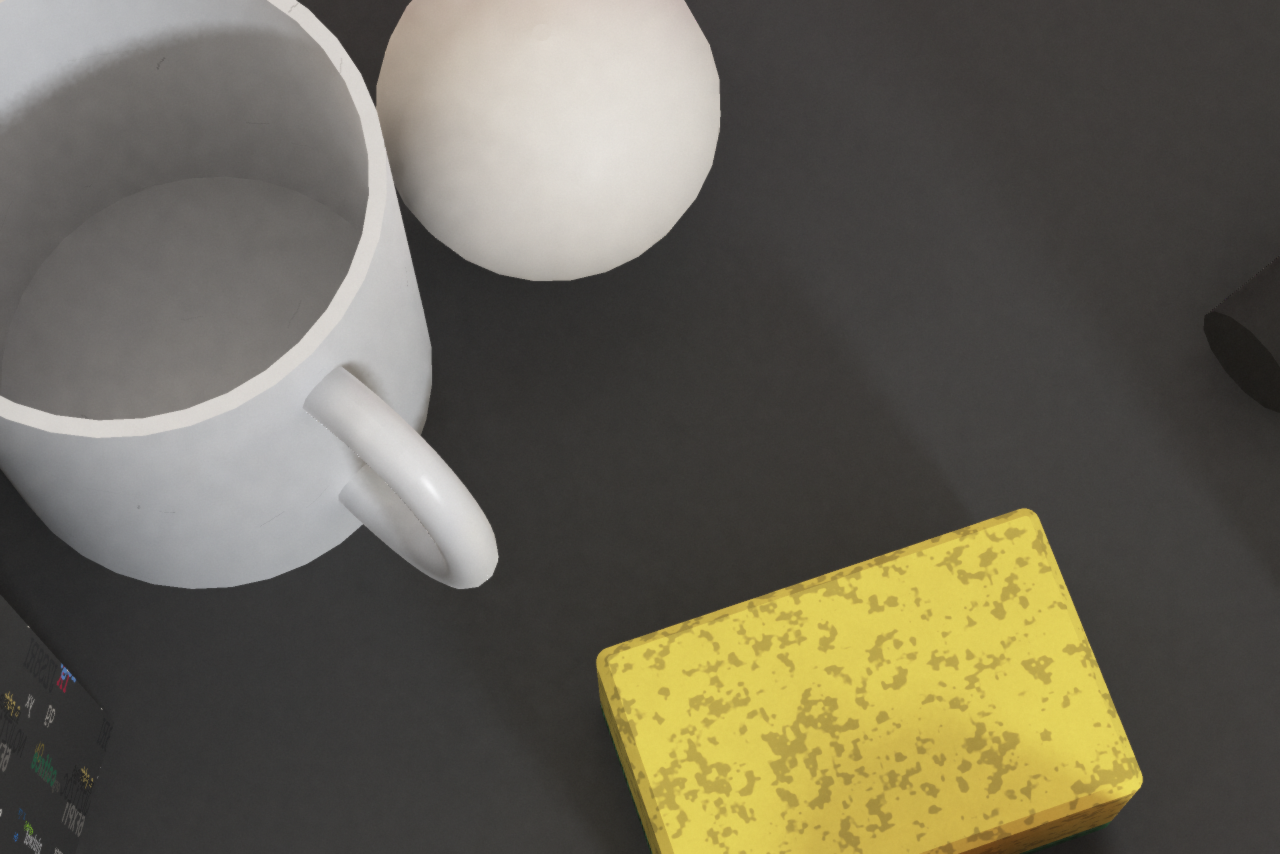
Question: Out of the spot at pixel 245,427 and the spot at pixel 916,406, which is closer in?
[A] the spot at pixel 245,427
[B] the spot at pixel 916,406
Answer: [A] the spot at pixel 245,427

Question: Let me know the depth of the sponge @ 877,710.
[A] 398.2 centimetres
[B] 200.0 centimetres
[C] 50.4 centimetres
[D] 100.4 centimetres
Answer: [C] 50.4 centimetres

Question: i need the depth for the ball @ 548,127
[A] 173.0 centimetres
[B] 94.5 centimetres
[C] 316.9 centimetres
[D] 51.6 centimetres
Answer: [D] 51.6 centimetres

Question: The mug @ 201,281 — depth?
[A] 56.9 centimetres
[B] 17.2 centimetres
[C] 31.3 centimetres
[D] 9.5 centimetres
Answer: [A] 56.9 centimetres

